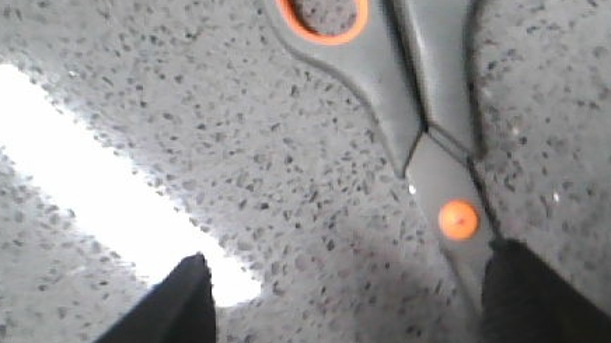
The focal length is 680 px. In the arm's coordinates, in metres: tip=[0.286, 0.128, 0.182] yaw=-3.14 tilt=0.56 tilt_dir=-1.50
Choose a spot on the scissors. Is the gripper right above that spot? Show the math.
Scissors: pixel (439, 32)
Where the gripper would land: (369, 280)
Error right in the image ≈ 0.021 m
Error up in the image ≈ 0.065 m
Image right, in the arm's axes = (cos(yaw), sin(yaw)) = (cos(-3.14), sin(-3.14)) = (-1.000, -0.002)
Image up, in the arm's axes = (-sin(yaw), cos(yaw)) = (0.002, -1.000)
Move = error right × image right + error up × image up = 0.021 × (-1.000, -0.002) + 0.065 × (0.002, -1.000) = (-0.021, -0.065) m
New position = tip + move = (0.286, 0.128) + (-0.021, -0.065) = (0.265, 0.063) m
Distance to move = √((-0.021)² + (-0.065)²) = 0.068 m
Lined up (within 0.02 m)? 0.068 ≥ 0.02, so no
